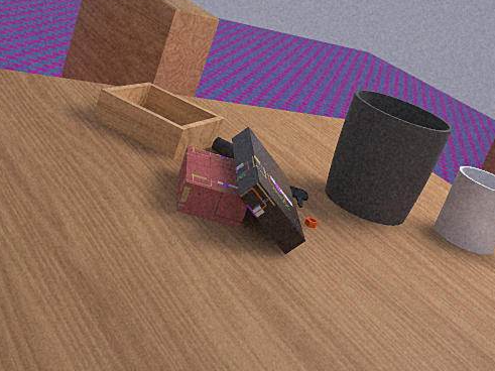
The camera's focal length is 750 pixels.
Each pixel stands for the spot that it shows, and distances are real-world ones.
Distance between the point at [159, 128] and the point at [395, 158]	0.278m
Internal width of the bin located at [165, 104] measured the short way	0.093m
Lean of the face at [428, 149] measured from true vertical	2 degrees
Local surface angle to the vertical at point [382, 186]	5 degrees
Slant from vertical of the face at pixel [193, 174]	90 degrees
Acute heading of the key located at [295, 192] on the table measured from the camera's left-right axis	88 degrees
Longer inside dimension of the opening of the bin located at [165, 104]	0.106m
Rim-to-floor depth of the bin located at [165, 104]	0.031m
